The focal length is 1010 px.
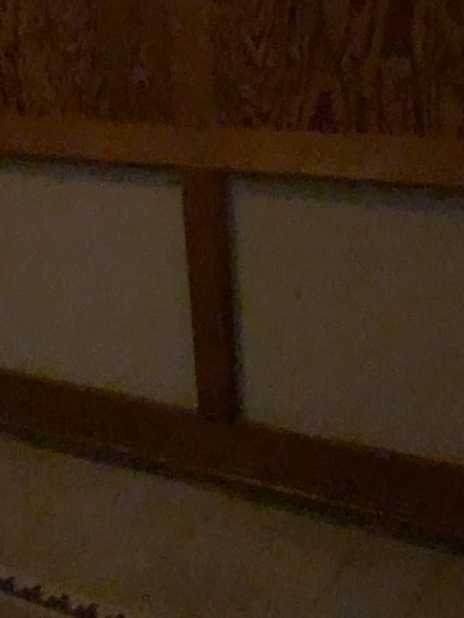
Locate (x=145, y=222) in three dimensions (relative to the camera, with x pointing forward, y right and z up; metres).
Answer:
(2.61, -0.23, 0.22)

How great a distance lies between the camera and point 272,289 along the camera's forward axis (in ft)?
8.09

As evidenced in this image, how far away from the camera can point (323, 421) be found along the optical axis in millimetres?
2509

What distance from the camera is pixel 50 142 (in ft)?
8.71

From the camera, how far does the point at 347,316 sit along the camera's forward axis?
2.38m

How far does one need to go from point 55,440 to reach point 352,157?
1307 millimetres

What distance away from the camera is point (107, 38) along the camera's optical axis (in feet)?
8.00

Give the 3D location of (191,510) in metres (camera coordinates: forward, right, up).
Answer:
(2.60, -0.10, -0.52)

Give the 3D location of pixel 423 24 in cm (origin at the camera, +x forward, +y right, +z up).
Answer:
(203, 38, 57)

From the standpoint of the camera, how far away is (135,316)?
2.72 metres

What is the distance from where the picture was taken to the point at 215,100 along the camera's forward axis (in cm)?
235

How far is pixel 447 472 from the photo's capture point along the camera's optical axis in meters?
2.37

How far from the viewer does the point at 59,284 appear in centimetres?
283
